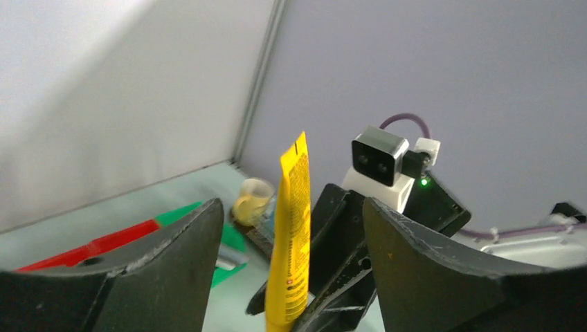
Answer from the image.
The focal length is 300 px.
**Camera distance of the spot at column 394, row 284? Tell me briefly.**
The z-distance from the camera to the spot at column 394, row 284 is 0.102 m.

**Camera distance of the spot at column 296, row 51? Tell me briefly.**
The z-distance from the camera to the spot at column 296, row 51 is 0.875 m.

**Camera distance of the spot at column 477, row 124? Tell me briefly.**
The z-distance from the camera to the spot at column 477, row 124 is 0.687 m.

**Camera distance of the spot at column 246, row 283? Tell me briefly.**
The z-distance from the camera to the spot at column 246, row 283 is 0.652 m.

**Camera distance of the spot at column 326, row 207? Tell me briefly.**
The z-distance from the camera to the spot at column 326, row 207 is 0.256 m.

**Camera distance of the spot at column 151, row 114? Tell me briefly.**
The z-distance from the camera to the spot at column 151, row 114 is 0.716 m.

